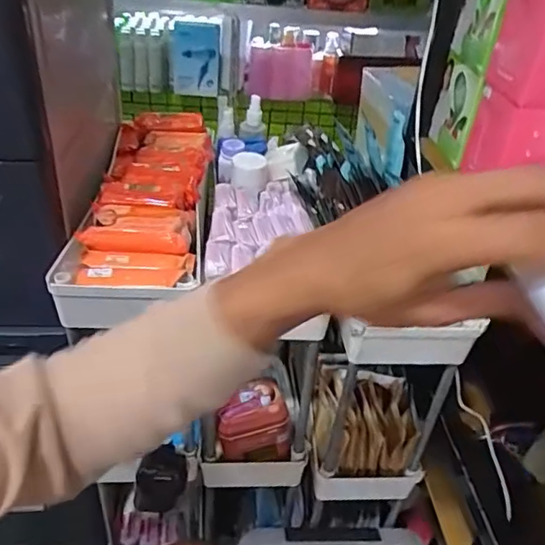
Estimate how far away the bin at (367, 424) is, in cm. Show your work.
Endpoints: (350, 363), (349, 501)
Physical span: about 18.2 cm
Span in pixels = sqrt((350 - 349)^2 + (501 - 363)^2) = 138 px
Focal length: about 530 px
Distance = focal length * physical span / span in pixels = 530 * 18.2 / 138 = 69.9 cm
